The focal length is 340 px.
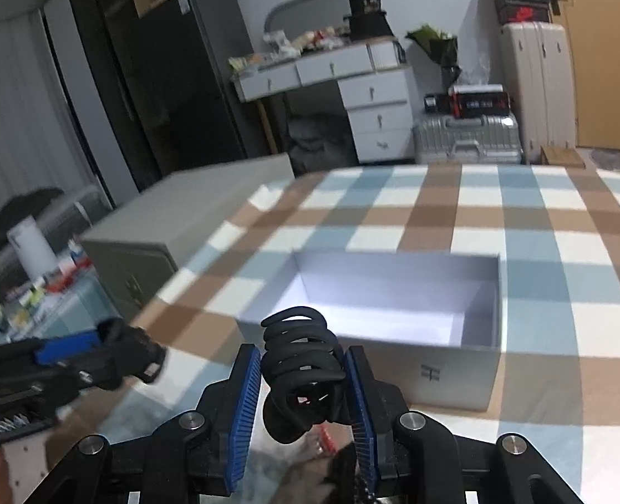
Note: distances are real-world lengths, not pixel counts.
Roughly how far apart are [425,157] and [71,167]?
10.715 feet

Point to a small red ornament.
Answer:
[326, 438]

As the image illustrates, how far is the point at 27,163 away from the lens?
95.85 inches

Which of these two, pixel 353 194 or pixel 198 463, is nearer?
pixel 198 463

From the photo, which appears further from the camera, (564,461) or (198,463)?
(564,461)

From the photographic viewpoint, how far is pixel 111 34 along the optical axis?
1898 mm

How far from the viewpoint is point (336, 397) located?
10.5cm

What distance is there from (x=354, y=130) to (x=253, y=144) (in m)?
0.690

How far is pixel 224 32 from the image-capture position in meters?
1.792

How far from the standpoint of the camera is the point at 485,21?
4.673ft

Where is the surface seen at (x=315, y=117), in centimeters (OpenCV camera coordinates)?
(3.4, -82.6, 199.4)

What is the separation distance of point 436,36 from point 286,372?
6.048ft

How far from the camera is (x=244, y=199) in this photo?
0.603m

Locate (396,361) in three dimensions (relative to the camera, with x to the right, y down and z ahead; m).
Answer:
(0.053, 0.066, 0.197)

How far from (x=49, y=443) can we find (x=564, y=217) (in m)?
0.655

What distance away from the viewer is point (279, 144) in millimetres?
2158

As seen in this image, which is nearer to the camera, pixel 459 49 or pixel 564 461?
pixel 564 461

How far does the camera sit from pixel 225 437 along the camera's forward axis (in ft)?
0.231
